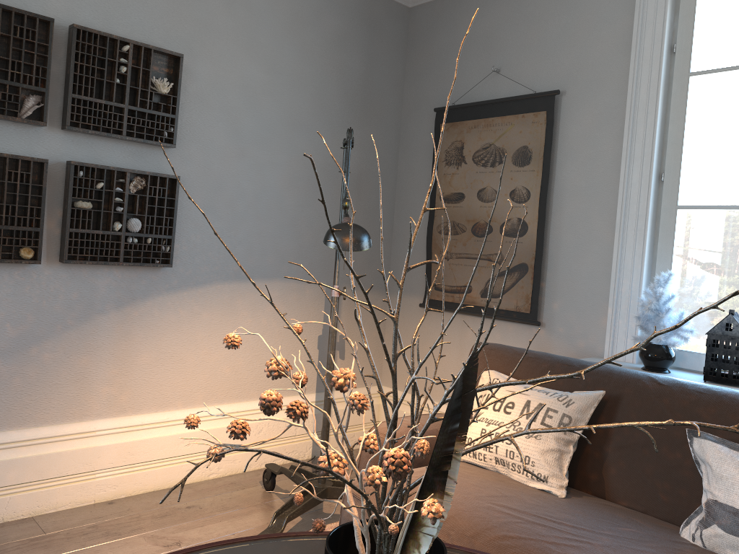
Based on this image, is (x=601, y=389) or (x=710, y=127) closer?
(x=601, y=389)

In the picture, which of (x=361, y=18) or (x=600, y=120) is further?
(x=361, y=18)

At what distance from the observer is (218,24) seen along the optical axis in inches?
119

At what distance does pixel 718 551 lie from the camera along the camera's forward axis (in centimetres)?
174

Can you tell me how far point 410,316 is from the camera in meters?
3.77

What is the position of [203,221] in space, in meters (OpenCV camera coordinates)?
(-0.79, -0.24, 3.05)

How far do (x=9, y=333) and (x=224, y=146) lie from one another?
125 centimetres

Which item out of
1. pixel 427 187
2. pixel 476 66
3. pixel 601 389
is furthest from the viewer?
pixel 427 187

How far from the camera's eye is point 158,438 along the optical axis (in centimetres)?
294

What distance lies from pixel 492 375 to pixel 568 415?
15.0 inches

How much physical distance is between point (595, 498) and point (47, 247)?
2.28m

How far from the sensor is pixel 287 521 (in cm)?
236

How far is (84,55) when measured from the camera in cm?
258

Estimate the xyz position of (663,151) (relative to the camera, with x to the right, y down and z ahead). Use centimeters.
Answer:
(128, -53, 278)

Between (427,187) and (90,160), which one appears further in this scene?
(427,187)

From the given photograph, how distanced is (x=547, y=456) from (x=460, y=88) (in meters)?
2.16

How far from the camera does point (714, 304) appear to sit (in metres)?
0.55

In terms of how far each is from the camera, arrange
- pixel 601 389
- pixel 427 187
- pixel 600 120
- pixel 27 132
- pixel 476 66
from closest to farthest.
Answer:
1. pixel 601 389
2. pixel 27 132
3. pixel 600 120
4. pixel 476 66
5. pixel 427 187

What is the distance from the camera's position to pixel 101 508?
2713 mm

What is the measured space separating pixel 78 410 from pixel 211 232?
986mm

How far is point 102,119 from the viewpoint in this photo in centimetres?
265

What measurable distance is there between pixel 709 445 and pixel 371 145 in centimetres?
248

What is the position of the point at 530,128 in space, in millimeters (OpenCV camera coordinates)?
(793, -715, 3160)
